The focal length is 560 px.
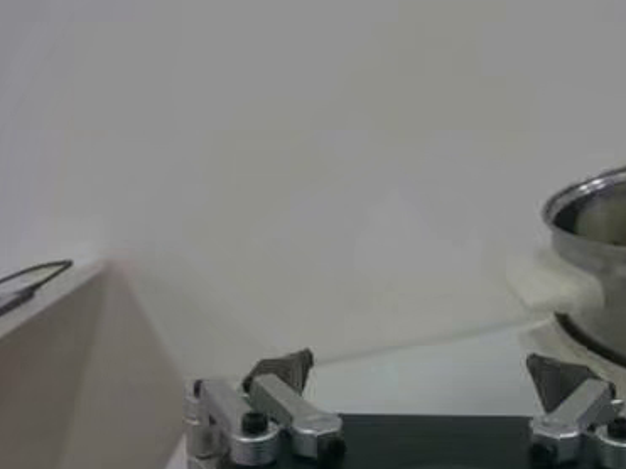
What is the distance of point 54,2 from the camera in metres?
0.68

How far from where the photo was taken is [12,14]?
68.5 centimetres

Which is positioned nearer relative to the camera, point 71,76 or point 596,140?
point 596,140

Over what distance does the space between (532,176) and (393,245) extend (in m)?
0.19

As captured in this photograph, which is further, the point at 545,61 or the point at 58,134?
the point at 58,134

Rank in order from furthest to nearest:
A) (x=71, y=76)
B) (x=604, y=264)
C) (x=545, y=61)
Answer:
(x=71, y=76) > (x=545, y=61) > (x=604, y=264)

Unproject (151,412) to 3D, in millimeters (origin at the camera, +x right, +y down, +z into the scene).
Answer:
(-214, 240, 793)

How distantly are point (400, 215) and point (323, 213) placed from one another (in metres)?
0.10

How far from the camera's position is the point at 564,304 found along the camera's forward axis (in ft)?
1.01

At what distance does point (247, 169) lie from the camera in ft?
2.28

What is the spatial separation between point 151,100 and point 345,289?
0.33m

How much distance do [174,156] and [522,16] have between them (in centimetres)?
44.4

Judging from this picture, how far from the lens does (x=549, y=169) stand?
0.65 meters

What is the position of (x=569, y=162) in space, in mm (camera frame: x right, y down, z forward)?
(316, -88, 644)

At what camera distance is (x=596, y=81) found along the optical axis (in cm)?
61.4

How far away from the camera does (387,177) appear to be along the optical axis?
2.224 feet

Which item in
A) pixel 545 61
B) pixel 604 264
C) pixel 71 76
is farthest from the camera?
pixel 71 76

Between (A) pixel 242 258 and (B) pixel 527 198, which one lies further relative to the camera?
(A) pixel 242 258

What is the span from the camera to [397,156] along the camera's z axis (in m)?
0.67

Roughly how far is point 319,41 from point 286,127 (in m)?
0.11

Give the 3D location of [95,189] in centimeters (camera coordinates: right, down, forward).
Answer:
(-26.1, -5.5, 72.3)

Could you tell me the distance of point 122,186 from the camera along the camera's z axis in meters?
0.72

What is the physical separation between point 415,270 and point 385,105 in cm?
21.1
